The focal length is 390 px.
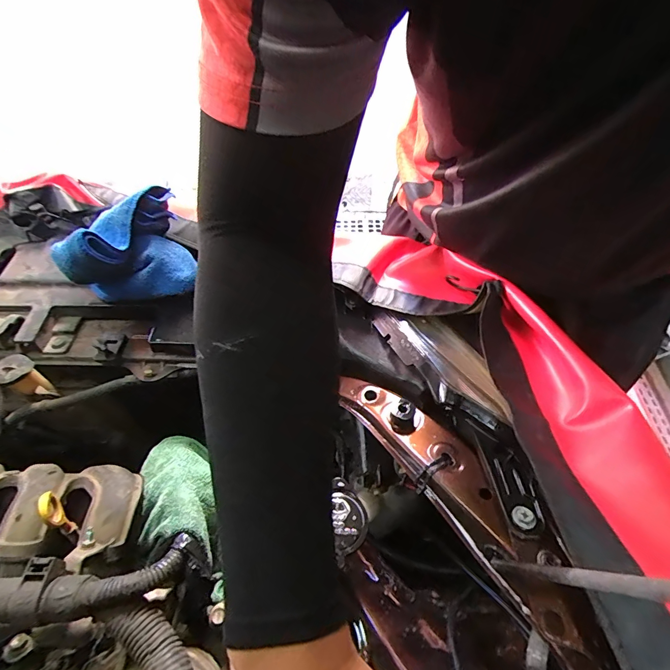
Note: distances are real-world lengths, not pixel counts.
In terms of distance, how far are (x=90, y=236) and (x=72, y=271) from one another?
0.224 feet

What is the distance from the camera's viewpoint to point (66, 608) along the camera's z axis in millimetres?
297

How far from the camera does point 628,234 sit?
27.7 centimetres

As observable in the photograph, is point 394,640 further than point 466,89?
Yes

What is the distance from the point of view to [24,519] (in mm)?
382

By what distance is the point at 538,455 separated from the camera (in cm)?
29.5

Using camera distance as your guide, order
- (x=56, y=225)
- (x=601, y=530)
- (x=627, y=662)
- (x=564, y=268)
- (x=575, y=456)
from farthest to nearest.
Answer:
(x=56, y=225)
(x=564, y=268)
(x=575, y=456)
(x=601, y=530)
(x=627, y=662)

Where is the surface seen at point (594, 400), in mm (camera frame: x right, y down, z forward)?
(204, 52, 308)

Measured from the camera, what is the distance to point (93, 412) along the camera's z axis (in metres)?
0.593

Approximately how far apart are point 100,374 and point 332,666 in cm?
51.3

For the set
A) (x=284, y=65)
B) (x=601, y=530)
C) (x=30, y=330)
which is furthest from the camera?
(x=30, y=330)

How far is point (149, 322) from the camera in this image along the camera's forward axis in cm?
53.5

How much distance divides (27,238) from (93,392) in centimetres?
28.3

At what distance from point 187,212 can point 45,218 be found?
0.206 metres

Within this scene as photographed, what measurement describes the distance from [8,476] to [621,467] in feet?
1.928

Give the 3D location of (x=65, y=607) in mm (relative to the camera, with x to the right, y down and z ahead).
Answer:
(-204, 207, 298)

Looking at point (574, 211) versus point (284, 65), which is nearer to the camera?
point (284, 65)

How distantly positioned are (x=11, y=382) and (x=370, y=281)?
0.435 meters

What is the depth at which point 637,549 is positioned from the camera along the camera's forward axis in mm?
259

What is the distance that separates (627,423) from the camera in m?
0.292

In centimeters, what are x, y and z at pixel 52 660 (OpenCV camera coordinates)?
(-22.8, 26.2, 31.6)

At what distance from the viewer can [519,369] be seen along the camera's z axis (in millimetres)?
357

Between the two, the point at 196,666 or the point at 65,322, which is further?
the point at 65,322
